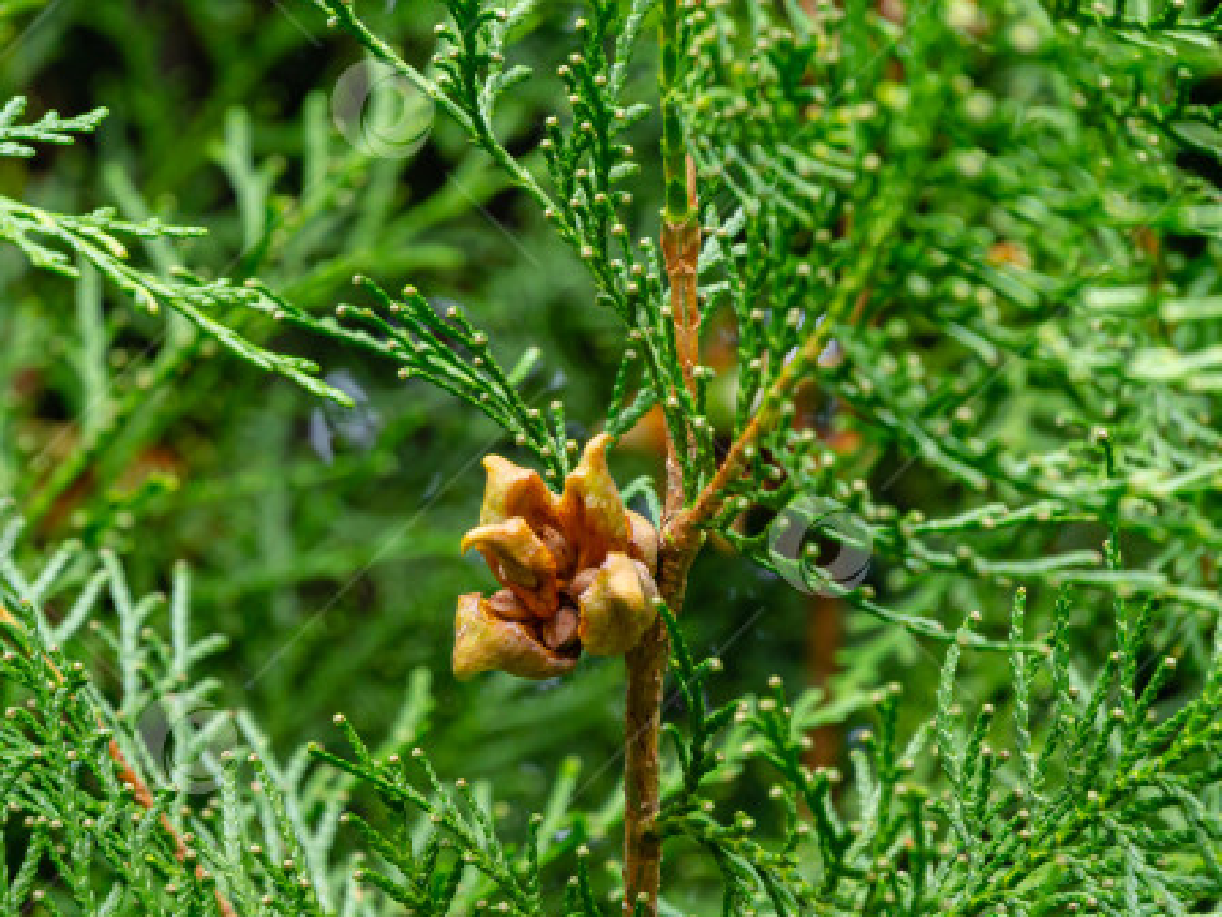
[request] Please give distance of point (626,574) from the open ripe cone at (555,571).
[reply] 0.9 centimeters
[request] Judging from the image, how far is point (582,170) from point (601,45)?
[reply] 1.1 centimeters
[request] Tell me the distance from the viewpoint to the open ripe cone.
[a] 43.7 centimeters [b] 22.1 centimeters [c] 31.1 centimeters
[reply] b
